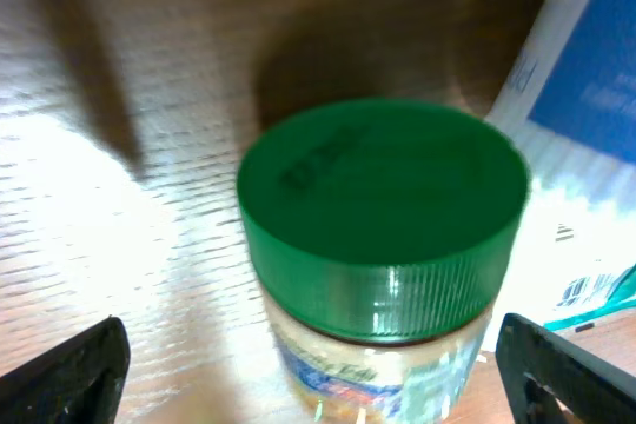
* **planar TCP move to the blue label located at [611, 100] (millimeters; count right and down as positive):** +70, -58
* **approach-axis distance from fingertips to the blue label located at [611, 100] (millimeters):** 18
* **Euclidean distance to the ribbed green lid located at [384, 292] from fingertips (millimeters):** 37
